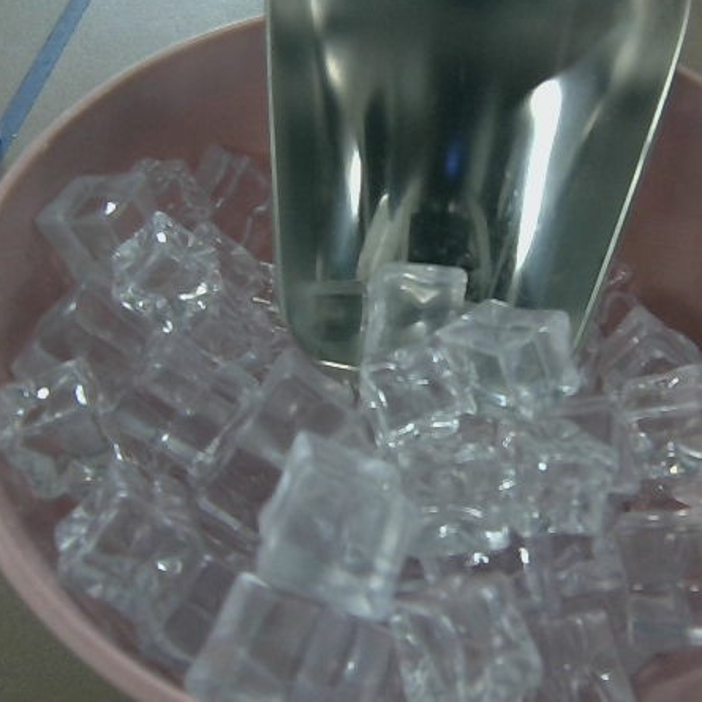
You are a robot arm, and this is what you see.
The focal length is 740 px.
Depth check: which is nearer the camera, the ice at (337, 520) or the scoop at (467, 92)?
=> The ice
Grasp planning: width of the ice at (337, 520)? Round it.
=> Around 3cm
